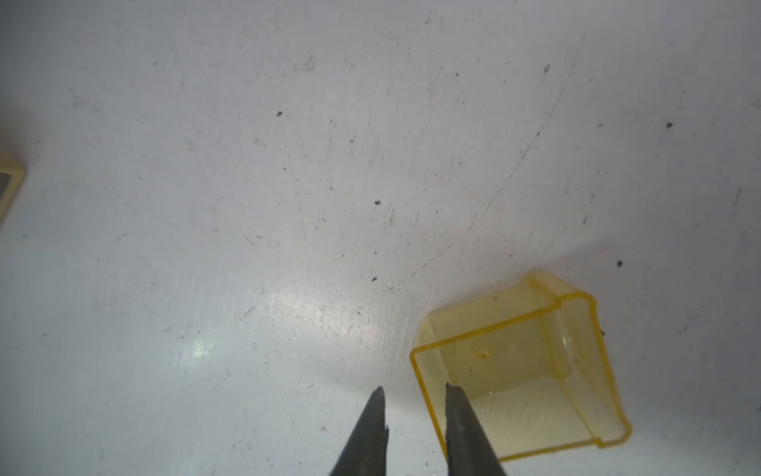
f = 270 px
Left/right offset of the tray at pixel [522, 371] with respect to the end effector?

right 5.0 centimetres

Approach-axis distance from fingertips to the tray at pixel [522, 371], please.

1.6 centimetres

